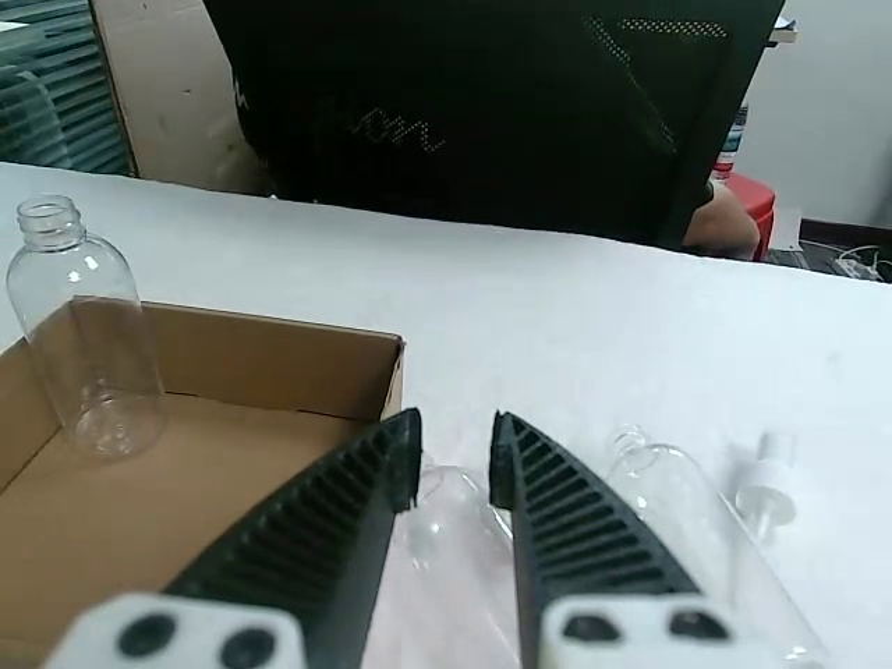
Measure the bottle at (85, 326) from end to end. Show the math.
Physical size ≈ 10.9 cm
Edge pixels: (37, 198), (133, 453)
Size in the image = √((133 - 37)² + (453 - 198)²) = 272 px
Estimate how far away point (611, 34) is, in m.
0.477
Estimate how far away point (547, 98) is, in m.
0.523
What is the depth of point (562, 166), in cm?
57.9
